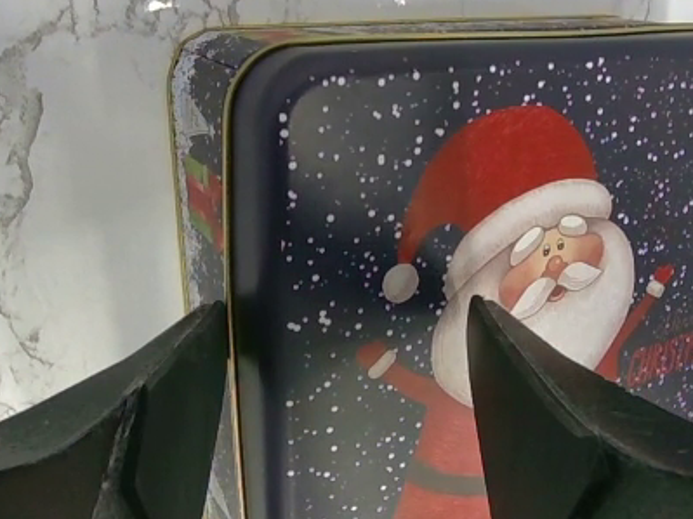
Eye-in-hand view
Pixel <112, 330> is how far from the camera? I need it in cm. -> Approximately 18.6 cm.
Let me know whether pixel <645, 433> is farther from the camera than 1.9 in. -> Yes.
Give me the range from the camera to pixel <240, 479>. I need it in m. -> 0.161 m or so.
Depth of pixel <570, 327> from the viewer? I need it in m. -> Looks like 0.177 m.
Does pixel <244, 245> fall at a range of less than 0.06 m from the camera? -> No.
